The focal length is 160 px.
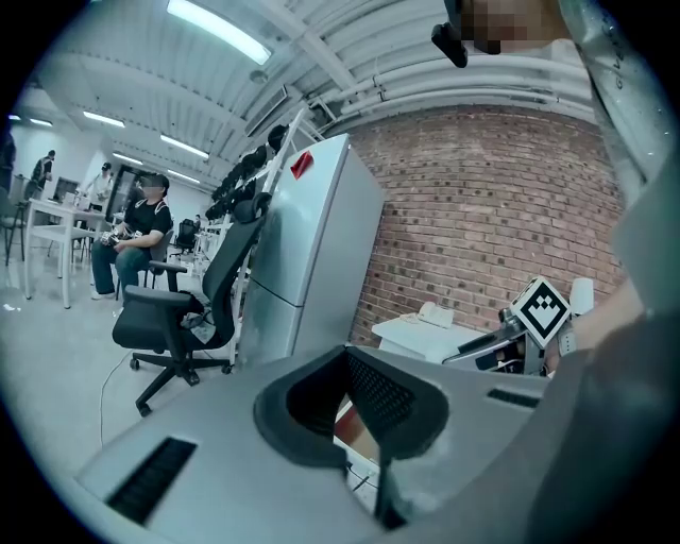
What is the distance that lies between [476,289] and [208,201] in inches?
298.60

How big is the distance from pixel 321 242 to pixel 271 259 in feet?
1.007

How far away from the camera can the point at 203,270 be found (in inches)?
67.44

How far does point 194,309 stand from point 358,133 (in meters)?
2.063

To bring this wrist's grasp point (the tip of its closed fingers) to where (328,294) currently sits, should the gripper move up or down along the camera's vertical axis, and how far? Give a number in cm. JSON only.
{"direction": "down", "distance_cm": 7.3}

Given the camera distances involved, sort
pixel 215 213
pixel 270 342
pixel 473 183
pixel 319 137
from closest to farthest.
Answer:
pixel 270 342 < pixel 473 183 < pixel 319 137 < pixel 215 213

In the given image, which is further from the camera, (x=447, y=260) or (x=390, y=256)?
(x=390, y=256)

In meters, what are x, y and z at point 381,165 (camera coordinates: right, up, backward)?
(0.336, 0.892, -1.204)

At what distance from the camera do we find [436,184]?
927 mm

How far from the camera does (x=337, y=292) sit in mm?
855

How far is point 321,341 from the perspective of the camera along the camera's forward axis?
2.730ft

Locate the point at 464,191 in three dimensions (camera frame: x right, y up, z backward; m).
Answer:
(0.773, 0.495, -0.811)

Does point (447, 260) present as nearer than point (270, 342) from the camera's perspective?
No

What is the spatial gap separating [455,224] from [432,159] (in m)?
0.547

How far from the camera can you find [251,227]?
667 mm

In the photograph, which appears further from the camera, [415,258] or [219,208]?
[219,208]

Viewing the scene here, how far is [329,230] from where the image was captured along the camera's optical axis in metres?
0.709

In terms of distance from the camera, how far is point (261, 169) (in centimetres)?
125.1

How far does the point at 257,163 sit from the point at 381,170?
1103 millimetres

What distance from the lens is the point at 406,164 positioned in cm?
107.3

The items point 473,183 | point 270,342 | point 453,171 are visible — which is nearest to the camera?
point 270,342

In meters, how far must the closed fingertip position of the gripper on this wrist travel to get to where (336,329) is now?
0.876

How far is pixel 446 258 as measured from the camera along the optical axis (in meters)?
0.846

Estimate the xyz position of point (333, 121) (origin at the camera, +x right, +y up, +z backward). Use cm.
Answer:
(-10.7, 169.3, -144.2)

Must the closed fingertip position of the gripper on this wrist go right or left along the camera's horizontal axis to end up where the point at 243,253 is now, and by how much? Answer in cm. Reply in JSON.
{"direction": "left", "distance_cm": 42.0}

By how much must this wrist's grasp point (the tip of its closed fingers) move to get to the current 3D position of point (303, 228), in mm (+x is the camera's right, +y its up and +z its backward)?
(-180, 234, -574)

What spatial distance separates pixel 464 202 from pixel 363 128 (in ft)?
4.519
